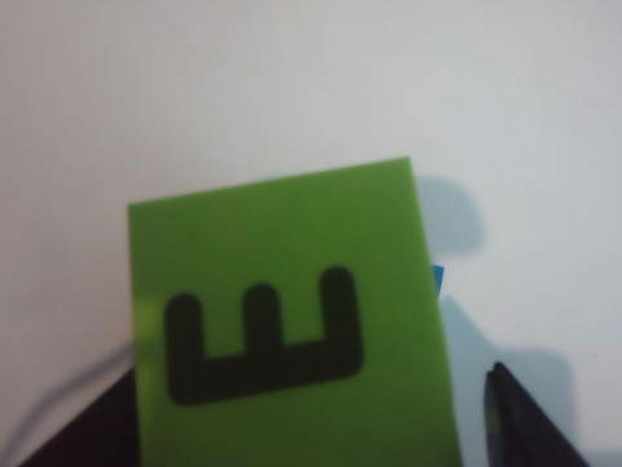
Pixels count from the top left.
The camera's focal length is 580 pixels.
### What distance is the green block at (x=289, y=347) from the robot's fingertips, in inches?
0.4

